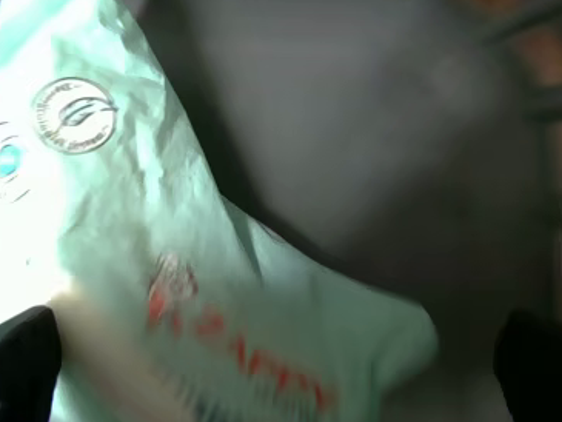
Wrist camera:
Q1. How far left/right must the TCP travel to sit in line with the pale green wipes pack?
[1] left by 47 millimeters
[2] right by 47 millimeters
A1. 1

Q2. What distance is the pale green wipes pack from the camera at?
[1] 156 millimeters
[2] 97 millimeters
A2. 2

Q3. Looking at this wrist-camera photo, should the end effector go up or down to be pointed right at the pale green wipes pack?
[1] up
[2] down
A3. 1

